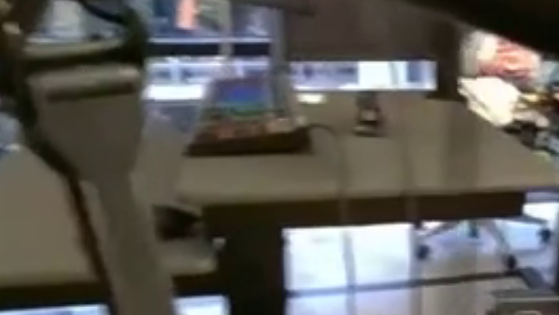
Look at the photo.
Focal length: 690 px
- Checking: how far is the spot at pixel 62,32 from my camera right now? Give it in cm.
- Roughly 48.3cm.
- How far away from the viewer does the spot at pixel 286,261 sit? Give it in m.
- Somewhere near 0.827m.
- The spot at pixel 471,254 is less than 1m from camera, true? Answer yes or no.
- No.
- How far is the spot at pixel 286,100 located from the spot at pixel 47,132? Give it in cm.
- Approximately 63.4cm.
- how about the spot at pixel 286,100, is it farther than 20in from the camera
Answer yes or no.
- Yes.
